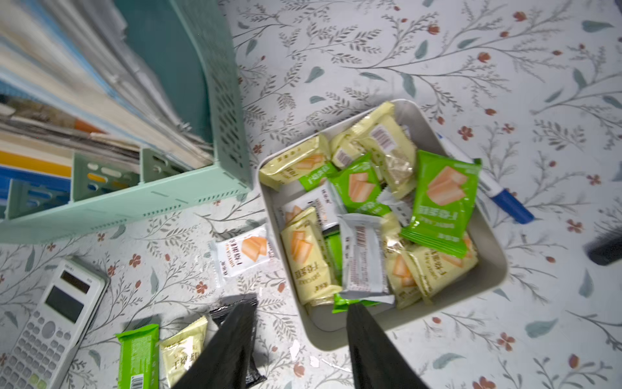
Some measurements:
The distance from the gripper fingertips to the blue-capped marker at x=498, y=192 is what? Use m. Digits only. 0.257
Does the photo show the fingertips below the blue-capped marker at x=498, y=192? yes
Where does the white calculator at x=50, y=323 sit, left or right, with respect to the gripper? left
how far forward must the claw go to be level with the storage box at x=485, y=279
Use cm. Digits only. 7.6
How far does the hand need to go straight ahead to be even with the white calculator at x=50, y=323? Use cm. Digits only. 11.1
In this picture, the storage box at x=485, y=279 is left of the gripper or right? right
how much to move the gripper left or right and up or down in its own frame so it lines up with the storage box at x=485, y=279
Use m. right: 0.159, down: 0.062
